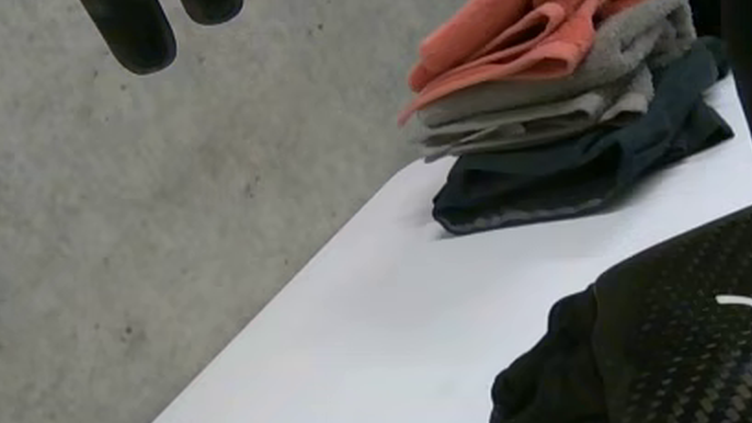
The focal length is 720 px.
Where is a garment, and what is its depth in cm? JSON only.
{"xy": [497, 190], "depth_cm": 58.7}
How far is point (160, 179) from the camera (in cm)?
71.0
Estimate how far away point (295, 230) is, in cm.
82.5
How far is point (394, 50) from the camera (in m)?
1.004
